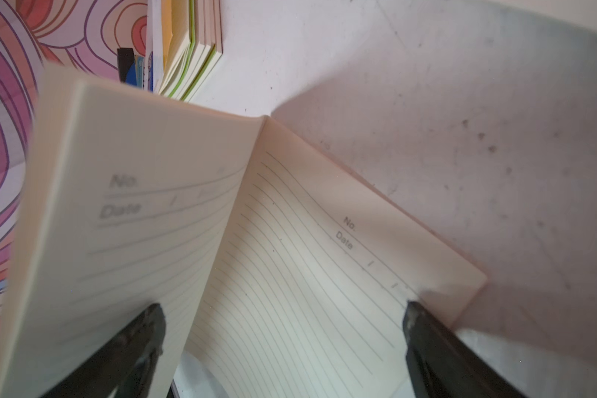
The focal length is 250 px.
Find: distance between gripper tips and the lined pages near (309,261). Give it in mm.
50 millimeters from the fingertips.
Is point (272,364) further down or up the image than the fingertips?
In the image, point (272,364) appears further down.
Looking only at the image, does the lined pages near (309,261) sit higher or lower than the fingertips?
In the image, the lined pages near (309,261) appears higher than the fingertips.
